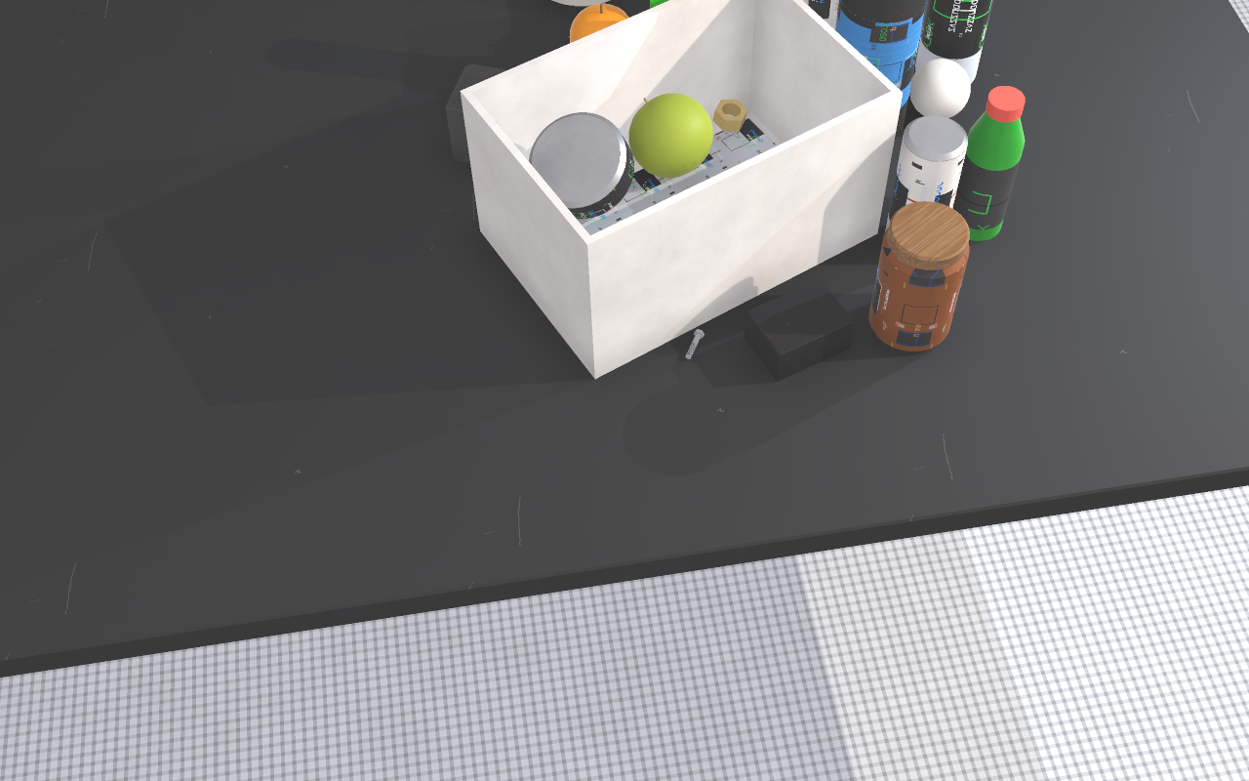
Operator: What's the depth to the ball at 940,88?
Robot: 4.5ft
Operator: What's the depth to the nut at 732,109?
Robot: 4.3ft
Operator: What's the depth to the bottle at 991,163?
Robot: 4.1ft
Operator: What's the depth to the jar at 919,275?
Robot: 3.8ft
